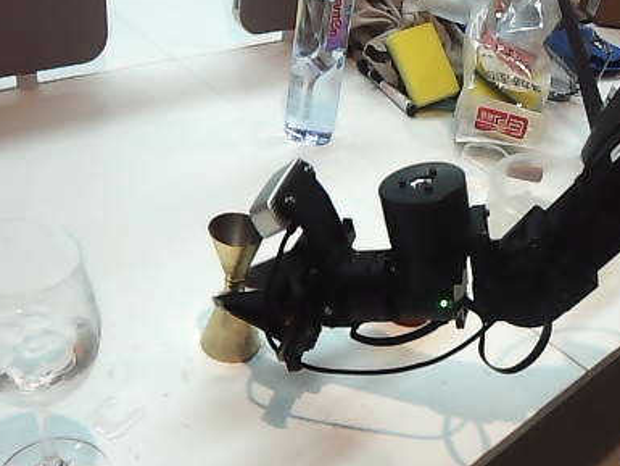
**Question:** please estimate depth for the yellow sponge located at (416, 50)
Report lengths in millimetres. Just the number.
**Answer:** 1019

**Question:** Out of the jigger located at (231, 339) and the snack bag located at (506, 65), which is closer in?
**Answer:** jigger

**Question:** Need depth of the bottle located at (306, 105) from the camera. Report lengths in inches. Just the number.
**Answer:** 34.8

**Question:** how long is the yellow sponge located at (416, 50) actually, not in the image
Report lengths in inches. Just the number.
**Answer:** 4.1

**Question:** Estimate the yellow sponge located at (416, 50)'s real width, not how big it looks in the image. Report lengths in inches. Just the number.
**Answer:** 2.8

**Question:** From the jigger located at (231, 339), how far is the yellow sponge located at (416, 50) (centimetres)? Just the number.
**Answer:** 59.5

